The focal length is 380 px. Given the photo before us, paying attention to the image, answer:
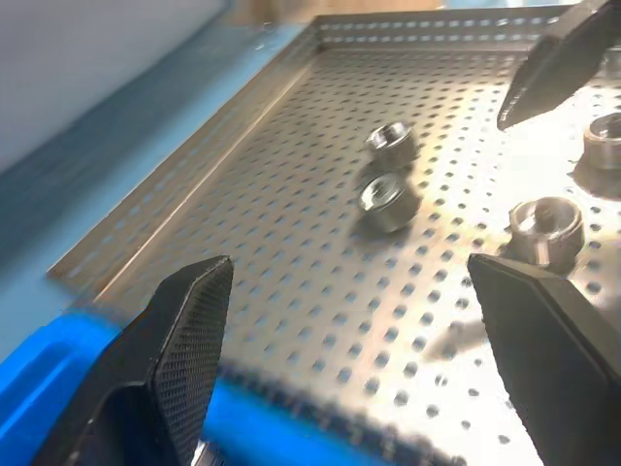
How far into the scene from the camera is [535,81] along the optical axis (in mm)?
144

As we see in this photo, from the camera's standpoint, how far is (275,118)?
15.61 inches

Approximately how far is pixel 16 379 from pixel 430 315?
20.6 centimetres

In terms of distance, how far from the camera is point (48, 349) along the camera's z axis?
0.580ft

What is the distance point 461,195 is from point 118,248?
0.839 feet

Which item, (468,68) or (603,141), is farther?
(468,68)

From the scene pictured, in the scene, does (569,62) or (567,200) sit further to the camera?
(567,200)

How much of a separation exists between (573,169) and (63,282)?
367mm

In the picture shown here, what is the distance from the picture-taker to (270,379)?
21.0 centimetres

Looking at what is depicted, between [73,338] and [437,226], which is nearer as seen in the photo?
[73,338]

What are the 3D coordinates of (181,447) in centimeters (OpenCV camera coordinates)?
(-2.4, 3.8, 6.8)

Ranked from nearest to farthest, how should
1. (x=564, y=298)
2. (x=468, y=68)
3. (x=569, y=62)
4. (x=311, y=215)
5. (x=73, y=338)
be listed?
(x=564, y=298) → (x=569, y=62) → (x=73, y=338) → (x=311, y=215) → (x=468, y=68)

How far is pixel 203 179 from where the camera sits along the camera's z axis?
341mm

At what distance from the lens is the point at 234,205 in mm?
317

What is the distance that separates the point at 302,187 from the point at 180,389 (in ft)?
0.83

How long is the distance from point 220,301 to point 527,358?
7.0cm

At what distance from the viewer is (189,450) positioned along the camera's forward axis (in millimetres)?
71

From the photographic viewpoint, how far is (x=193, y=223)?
312mm

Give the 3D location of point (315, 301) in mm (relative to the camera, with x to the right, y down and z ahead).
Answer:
(2, 41, 237)

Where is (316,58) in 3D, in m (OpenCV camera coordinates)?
(0.005, -0.213, 0.456)

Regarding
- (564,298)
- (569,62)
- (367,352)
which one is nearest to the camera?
(564,298)

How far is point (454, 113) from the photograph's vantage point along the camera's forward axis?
1.070 ft

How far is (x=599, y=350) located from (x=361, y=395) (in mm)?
147
